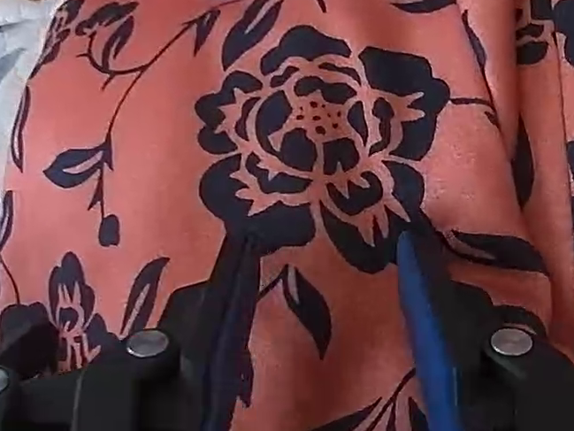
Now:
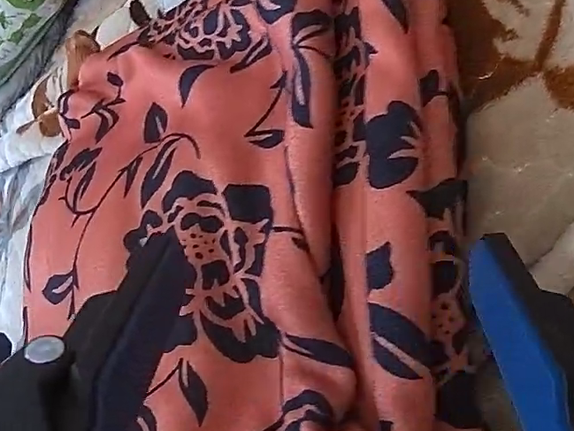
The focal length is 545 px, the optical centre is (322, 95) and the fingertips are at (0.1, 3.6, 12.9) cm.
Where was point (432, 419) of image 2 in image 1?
out of view
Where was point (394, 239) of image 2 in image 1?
out of view
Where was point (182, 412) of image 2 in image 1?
[294, 339]
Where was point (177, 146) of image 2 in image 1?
out of view
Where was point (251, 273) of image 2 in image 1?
[399, 155]
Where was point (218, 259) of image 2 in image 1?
[343, 137]
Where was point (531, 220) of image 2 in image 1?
out of view
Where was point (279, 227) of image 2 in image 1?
[462, 99]
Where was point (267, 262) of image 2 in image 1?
[441, 139]
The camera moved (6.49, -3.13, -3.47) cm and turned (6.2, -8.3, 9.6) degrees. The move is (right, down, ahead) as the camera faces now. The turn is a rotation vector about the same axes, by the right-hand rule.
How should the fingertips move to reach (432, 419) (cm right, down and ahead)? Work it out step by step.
Match in image 1: out of view, so can't triangulate
Depth ~ 11.7 cm
Right of the camera ~ 2.8 cm
Down from the camera ~ 8.1 cm
From the fingertips = (right, down, depth) - fingertips = (2.8, 8.1, 11.7) - (0.1, 3.6, 12.9) = (2.7, 4.5, -1.2) cm
Between the fingers? no
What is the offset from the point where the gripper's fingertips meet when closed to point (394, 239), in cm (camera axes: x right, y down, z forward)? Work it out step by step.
Match in image 1: out of view, so can't triangulate
Depth ~ 13.9 cm
Right of the camera = (x - centre x) * depth / focal length = (394 - 322) * 13.9 / 545 = 1.8 cm
Down from the camera = (y - centre y) * depth / focal length = (239 - 95) * 13.9 / 545 = 3.7 cm
From the fingertips = (right, down, depth) - fingertips = (1.8, 3.7, 13.9) - (0.1, 3.6, 12.9) = (1.7, 0.1, 1.0) cm
Between the fingers? maybe
